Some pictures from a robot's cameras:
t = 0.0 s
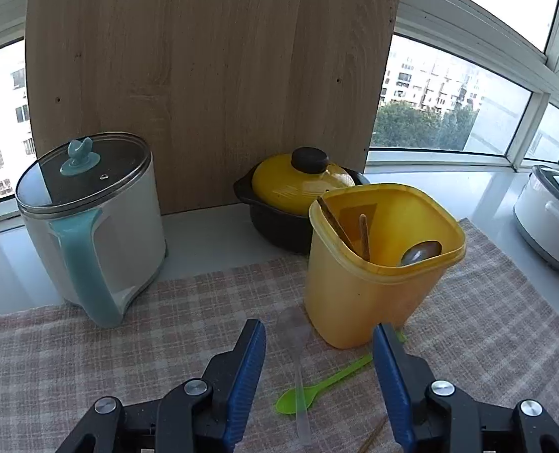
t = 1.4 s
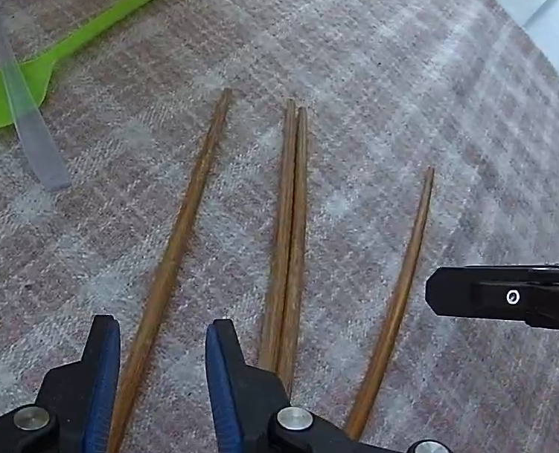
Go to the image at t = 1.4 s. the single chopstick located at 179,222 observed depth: 16.5cm
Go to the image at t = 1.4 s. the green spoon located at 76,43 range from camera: 16.7cm
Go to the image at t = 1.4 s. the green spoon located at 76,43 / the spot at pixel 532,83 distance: 39.9cm
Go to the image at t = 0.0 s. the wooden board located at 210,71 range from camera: 37.7cm
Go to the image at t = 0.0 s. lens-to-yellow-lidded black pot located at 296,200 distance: 38.0cm
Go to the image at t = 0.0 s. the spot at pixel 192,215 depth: 47.7cm
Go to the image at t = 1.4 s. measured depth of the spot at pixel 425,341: 20.0cm
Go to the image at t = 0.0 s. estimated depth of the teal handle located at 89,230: 23.0cm
